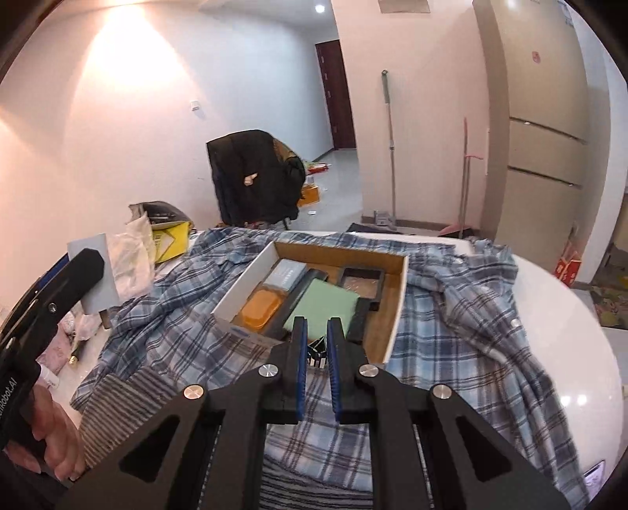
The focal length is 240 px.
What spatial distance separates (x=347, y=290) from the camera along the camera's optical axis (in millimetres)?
327

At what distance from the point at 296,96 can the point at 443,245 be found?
3451mm

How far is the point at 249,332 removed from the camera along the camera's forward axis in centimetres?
28.7

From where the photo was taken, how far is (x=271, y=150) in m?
1.40

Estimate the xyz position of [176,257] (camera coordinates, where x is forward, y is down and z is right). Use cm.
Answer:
(49.8, -1.1, -31.6)

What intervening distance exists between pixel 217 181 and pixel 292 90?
2.31 m

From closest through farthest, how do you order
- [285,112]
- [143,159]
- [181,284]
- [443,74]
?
[181,284] → [443,74] → [143,159] → [285,112]

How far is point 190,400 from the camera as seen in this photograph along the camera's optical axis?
2.38 inches

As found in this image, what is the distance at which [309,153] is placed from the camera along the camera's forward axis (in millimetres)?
3447

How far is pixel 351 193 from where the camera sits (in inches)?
97.05

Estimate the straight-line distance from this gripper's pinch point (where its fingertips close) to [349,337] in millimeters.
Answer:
146

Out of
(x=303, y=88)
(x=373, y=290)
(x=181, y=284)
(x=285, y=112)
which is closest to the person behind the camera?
(x=373, y=290)

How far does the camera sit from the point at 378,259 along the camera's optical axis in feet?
1.20

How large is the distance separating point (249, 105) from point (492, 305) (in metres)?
2.74

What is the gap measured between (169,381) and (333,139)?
4603mm

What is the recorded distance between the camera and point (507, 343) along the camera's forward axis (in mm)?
202

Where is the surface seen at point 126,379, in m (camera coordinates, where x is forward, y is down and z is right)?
(0.261, 0.184, -0.294)

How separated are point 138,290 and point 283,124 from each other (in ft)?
9.89

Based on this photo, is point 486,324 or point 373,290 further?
point 373,290

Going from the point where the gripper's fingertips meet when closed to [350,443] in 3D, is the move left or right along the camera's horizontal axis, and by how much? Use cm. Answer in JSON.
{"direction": "right", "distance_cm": 3.7}

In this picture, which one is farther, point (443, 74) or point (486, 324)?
point (443, 74)

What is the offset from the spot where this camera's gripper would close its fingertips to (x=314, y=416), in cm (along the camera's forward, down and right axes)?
(9.3, 12.9, 0.1)

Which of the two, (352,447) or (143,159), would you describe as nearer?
(352,447)

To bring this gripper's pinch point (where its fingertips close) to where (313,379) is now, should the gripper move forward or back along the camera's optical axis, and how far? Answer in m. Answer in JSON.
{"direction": "forward", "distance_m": 0.131}

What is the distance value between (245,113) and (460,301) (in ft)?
8.62

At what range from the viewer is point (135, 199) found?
1.33 metres

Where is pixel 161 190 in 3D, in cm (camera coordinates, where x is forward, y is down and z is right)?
(151.5, -54.6, -115.5)
